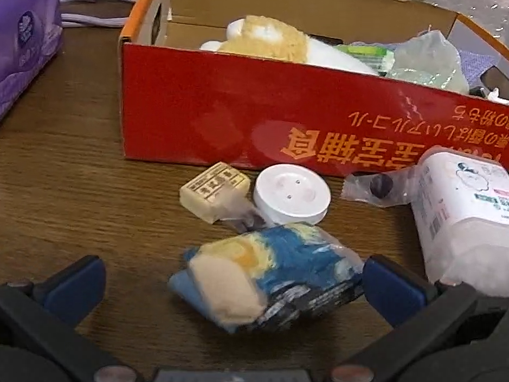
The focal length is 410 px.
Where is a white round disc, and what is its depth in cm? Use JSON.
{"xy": [291, 198], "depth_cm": 21.0}
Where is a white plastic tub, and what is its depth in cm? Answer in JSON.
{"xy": [477, 212], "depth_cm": 16.8}
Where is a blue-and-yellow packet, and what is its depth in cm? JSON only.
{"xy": [276, 282], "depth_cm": 13.9}
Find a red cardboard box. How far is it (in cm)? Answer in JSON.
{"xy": [292, 132], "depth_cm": 21.6}
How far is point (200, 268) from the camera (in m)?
0.142
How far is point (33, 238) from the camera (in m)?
0.175
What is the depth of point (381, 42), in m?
0.422
